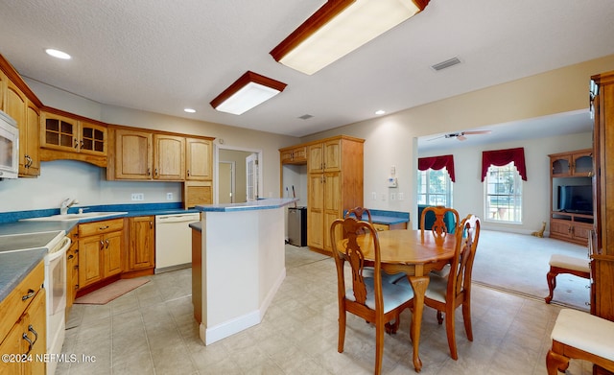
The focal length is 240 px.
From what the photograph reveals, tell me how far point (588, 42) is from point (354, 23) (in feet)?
7.14

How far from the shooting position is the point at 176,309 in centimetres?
251

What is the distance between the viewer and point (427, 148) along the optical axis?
7.62m

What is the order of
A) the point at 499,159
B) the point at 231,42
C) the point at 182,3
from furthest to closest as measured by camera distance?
the point at 499,159, the point at 231,42, the point at 182,3

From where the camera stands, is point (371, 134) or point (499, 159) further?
point (499, 159)

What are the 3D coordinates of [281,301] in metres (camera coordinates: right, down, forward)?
(-0.28, 1.28, 2.66)

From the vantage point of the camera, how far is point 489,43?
2104 millimetres

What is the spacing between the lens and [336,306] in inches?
99.9

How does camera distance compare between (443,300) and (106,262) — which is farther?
(106,262)

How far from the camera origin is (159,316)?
237 cm

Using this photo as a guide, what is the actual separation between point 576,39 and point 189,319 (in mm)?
4310

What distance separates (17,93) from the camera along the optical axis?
2105mm

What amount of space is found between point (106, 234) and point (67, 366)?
1.70m

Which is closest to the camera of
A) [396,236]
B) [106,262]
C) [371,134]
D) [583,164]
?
[396,236]

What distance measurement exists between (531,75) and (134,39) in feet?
13.4

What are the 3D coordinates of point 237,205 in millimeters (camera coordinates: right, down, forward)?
(-599, 157, 2045)

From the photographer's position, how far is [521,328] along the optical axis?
214 cm

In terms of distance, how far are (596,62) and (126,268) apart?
5938mm

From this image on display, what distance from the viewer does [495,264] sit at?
3953mm

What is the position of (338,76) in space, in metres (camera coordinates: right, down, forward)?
(0.36, -1.27, 2.72)

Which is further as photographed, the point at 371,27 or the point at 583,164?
the point at 583,164

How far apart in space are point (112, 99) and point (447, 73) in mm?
4365

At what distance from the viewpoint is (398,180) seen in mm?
3998
